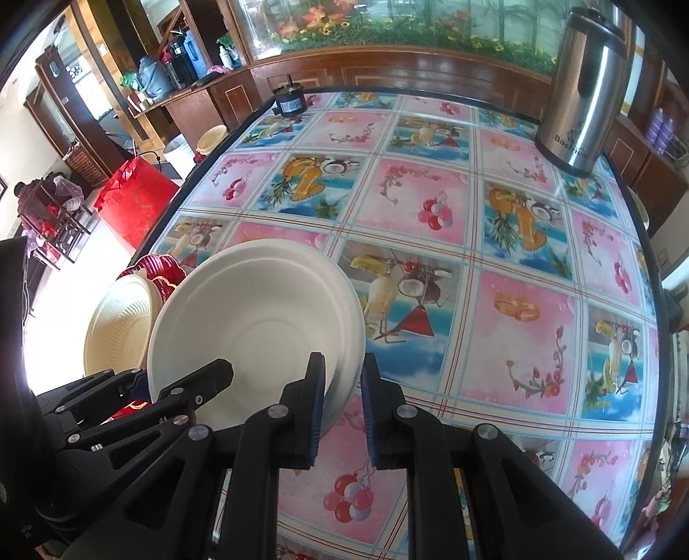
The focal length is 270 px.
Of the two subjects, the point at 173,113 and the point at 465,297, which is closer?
the point at 465,297

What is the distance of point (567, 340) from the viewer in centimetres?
19.2

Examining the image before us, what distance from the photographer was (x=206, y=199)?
1.196 ft

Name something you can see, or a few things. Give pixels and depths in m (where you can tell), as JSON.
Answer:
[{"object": "steel thermos pot", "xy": [586, 86]}, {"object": "white bowl", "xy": [259, 319], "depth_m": 0.171}]

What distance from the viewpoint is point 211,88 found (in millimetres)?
946

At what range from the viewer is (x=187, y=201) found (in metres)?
0.374

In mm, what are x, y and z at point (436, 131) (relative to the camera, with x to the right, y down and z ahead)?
(154, -261, 356)

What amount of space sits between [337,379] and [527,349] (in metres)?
0.197

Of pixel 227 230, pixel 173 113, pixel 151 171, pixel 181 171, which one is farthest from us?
pixel 181 171

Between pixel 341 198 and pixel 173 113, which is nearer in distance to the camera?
pixel 341 198

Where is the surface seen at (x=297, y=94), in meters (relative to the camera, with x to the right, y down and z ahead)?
(-0.086, -0.385, 0.409)

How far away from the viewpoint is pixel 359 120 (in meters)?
0.398

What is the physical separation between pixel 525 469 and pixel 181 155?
202.7 cm

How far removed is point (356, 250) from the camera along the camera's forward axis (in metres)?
0.273

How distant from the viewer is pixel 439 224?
0.273 meters

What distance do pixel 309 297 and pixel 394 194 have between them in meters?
0.206

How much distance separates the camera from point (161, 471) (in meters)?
0.048

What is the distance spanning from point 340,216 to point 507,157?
0.932 feet
